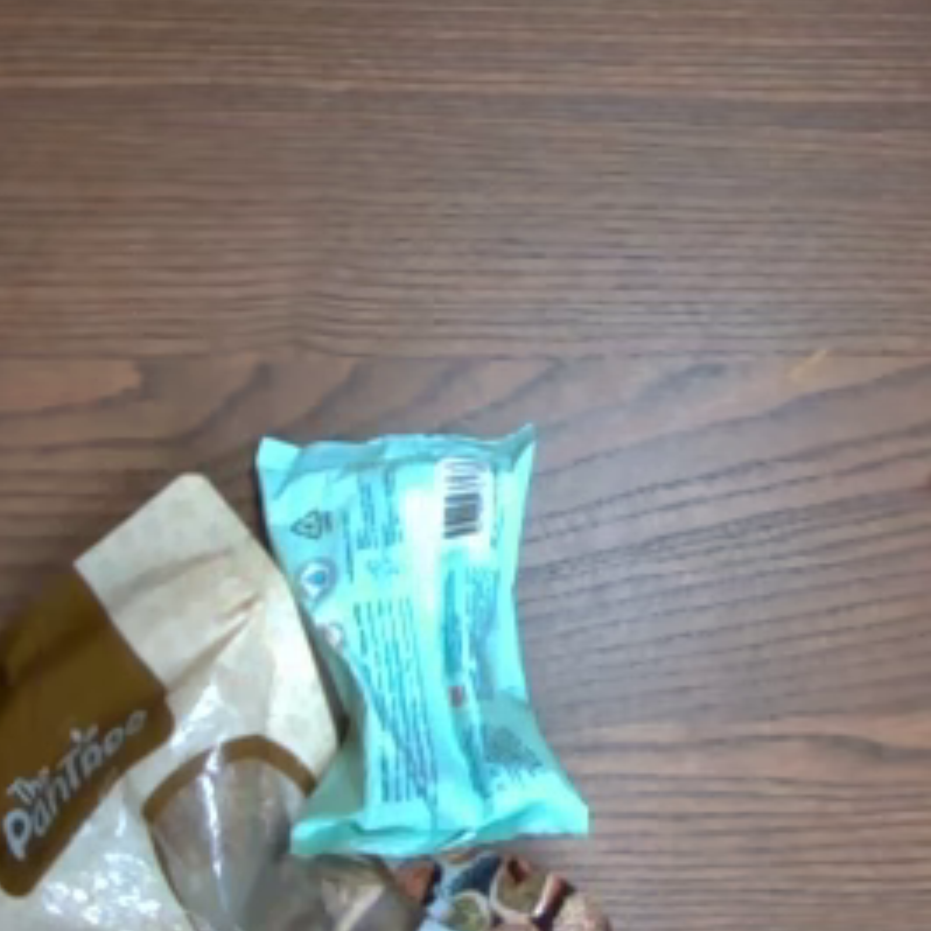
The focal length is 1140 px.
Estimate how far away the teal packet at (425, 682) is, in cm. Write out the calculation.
Physical span: about 12.3 cm
Opposite edges: (401, 440), (443, 847)
Span in pixels = sqrt((443 - 401)^2 + (847 - 440)^2) = 409 px
Depth = focal length * physical span / span in pixels = 1140 * 12.3 / 409 = 34.3 cm
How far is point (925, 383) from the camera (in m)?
0.391
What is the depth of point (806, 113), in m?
0.392
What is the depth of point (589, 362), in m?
0.373
